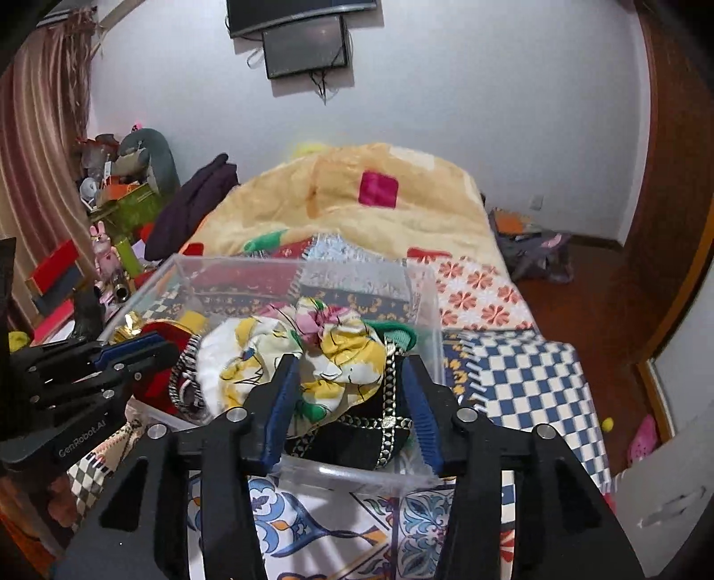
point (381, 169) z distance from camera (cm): 57.6
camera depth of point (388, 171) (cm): 57.6
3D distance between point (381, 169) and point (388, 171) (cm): 1.5
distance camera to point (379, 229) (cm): 49.2
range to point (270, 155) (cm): 131.6
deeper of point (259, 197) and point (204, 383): point (259, 197)
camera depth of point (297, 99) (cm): 110.3
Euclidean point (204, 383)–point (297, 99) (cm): 142.6
